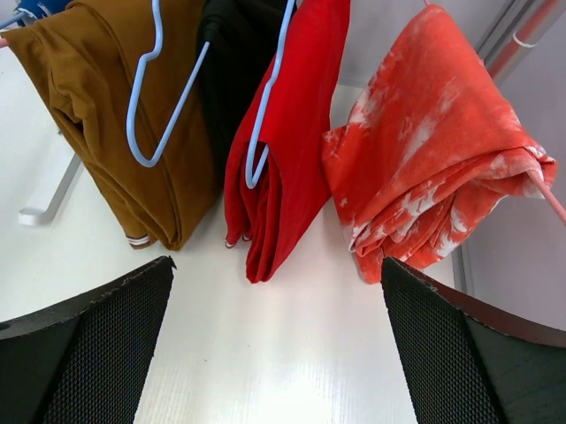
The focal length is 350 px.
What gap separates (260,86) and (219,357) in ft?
1.051

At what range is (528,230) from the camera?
42.2 cm

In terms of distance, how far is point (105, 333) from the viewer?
94 mm

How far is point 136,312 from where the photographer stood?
0.114 meters

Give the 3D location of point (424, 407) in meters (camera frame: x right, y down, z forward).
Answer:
(0.045, 0.061, 0.108)

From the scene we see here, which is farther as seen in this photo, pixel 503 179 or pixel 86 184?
pixel 86 184

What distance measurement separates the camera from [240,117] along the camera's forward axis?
0.372 m

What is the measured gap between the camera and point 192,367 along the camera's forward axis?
40.9 centimetres

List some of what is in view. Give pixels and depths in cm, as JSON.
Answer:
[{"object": "tan-brown trousers", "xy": [98, 98], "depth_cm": 25.0}]

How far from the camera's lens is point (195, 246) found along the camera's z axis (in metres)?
0.475

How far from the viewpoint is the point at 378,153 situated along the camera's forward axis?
1.356 feet

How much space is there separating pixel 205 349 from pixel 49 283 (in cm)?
21.7

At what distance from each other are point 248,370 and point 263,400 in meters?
0.037

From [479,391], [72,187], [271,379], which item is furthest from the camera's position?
[72,187]

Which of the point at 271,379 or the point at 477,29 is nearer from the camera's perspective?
the point at 271,379

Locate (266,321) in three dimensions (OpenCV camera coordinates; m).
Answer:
(-0.021, 0.136, 0.440)

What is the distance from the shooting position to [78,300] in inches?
3.79

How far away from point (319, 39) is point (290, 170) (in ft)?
0.419
